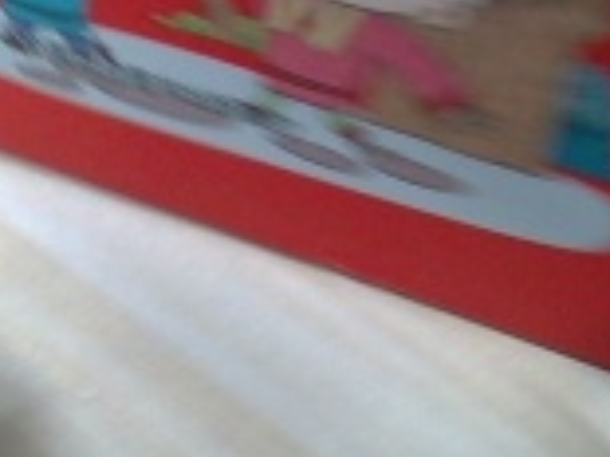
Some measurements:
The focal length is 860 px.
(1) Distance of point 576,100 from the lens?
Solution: That's 8.4 cm.
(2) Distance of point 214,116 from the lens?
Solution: That's 10.0 cm.
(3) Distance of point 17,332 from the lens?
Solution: That's 10.5 cm.
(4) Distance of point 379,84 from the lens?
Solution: That's 8.9 cm.
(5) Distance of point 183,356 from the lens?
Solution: That's 10.6 cm.
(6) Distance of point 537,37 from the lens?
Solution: That's 8.0 cm.
